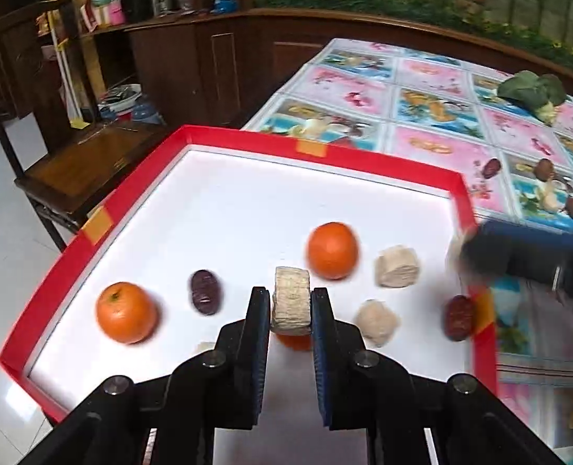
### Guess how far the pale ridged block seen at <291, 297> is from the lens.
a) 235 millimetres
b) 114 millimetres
b

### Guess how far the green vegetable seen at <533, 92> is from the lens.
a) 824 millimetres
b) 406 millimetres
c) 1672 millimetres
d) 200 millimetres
b

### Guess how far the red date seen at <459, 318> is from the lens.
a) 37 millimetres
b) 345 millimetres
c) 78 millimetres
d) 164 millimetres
d

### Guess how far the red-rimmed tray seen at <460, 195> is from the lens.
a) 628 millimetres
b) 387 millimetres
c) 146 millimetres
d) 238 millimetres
d

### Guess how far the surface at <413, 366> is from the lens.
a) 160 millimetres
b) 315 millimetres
a

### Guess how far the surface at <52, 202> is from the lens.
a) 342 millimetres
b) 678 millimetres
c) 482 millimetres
b

